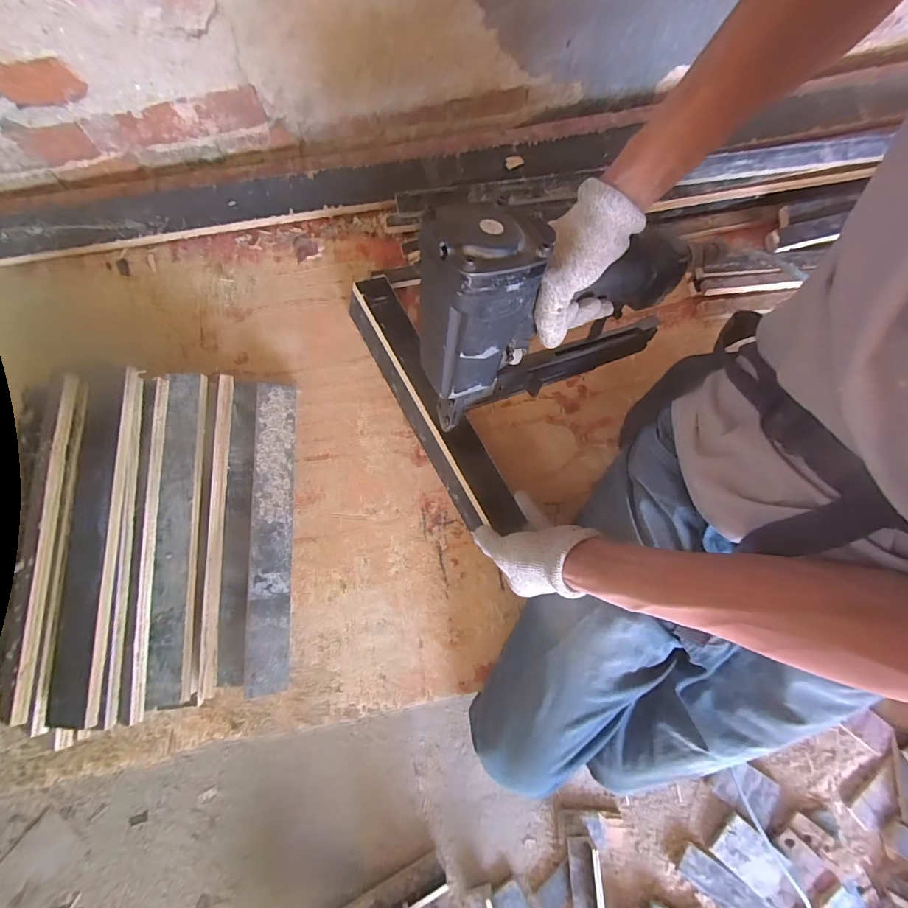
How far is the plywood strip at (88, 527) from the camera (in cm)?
44.0
